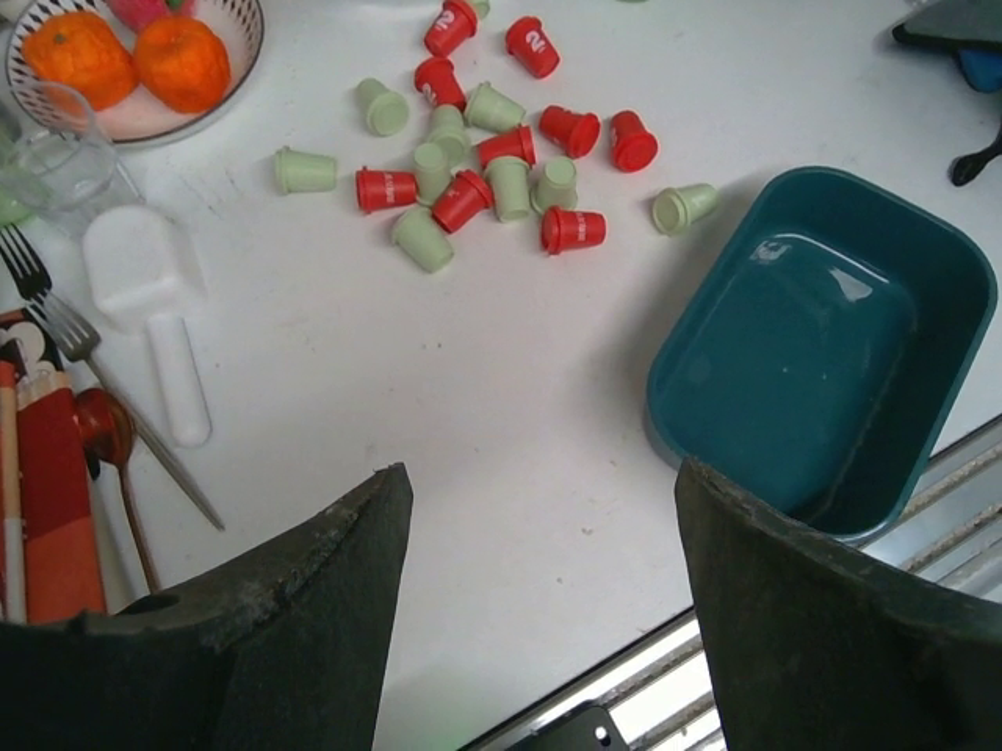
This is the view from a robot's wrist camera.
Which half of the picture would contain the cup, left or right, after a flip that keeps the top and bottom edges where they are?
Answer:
Left.
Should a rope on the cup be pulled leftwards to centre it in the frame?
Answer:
Yes.
